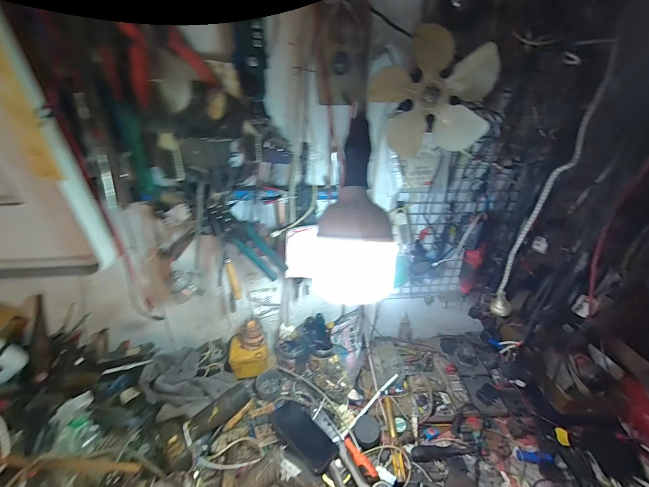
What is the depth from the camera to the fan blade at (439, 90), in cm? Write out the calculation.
Edges: (436, 23), (436, 146)
Physical size parallel to the image plane ≈ 19.4 cm
Apparent size = 146 - 23 = 123 px
Focal length ≈ 290 px
Distance = focal length × physical size / apparent size = 290 × 19.4 / 123 = 45.7 cm
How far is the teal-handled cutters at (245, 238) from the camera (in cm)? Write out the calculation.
Edges: (208, 208), (285, 271)
Physical size parallel to the image plane ≈ 20.4 cm
Apparent size = √((285 - 208)² + (271 - 208)²) = 99 px
Distance = focal length × physical size / apparent size = 290 × 20.4 / 99 = 59.8 cm
